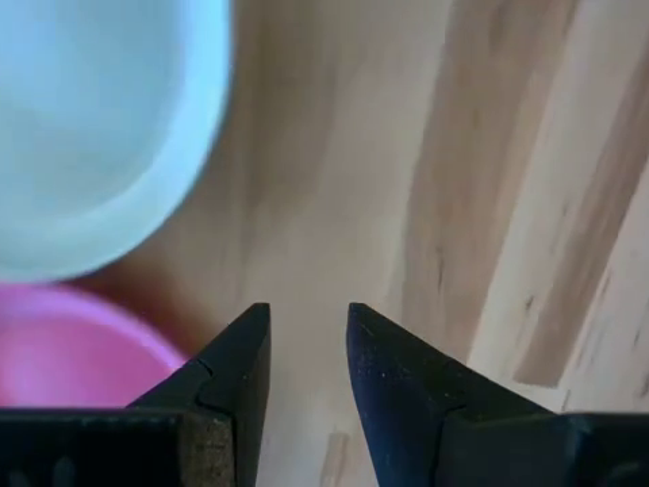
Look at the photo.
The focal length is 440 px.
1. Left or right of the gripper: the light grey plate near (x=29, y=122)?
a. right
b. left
b
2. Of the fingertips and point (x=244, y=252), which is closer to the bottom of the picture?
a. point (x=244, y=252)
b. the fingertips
b
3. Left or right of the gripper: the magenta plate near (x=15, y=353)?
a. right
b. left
b
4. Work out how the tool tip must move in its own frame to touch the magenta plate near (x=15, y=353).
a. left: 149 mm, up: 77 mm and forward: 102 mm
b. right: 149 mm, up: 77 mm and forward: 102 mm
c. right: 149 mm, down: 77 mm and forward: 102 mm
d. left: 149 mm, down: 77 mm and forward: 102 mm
d
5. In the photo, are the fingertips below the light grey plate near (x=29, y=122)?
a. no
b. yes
b
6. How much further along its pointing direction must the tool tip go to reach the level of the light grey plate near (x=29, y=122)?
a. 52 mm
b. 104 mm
b
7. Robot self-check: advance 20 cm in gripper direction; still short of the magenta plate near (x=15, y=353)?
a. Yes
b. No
b
